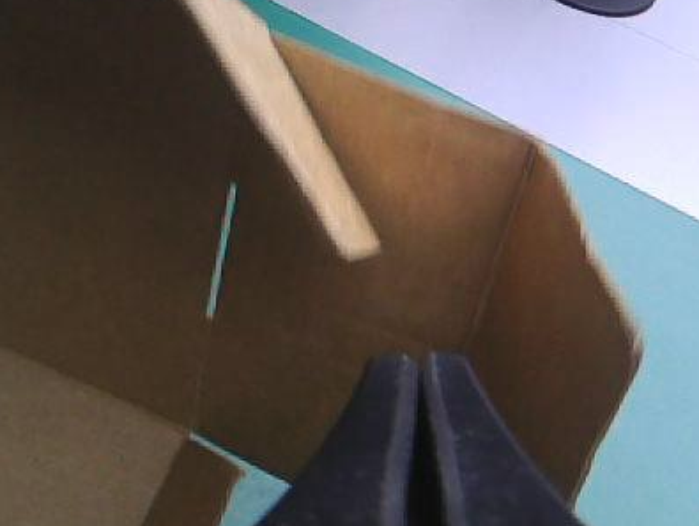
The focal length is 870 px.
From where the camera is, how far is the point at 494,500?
0.084 metres

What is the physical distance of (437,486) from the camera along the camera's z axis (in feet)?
0.296

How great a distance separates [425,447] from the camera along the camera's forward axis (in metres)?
0.101

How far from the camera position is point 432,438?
0.320 ft

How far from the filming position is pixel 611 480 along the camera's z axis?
1.870ft

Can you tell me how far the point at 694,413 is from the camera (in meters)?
0.613
